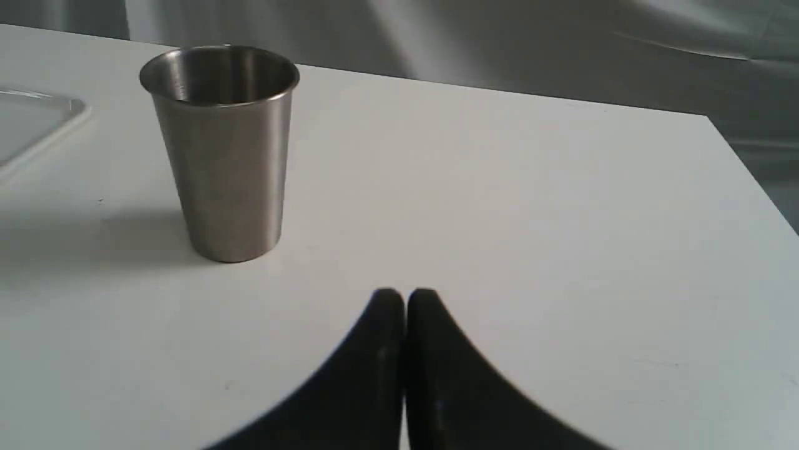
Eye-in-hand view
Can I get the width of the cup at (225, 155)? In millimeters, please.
approx. 73 millimeters
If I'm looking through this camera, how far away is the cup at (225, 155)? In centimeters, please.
approx. 32.0 centimeters
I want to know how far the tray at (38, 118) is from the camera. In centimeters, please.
approx. 49.1 centimeters
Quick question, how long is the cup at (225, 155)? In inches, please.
approx. 5.4 inches
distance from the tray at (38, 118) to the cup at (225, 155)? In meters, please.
approx. 0.281 meters
